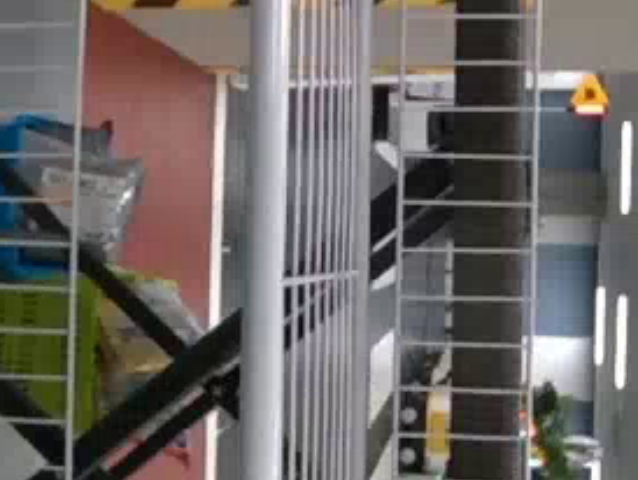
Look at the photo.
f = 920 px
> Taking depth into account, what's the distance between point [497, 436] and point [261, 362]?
Taking depth into account, point [497, 436] and point [261, 362] are 27.2 centimetres apart.
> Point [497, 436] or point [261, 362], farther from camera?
Of the two, point [497, 436] and point [261, 362], the farther is point [497, 436].
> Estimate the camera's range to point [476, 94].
Measured from the camera, point [476, 94] is 51.3 centimetres away.
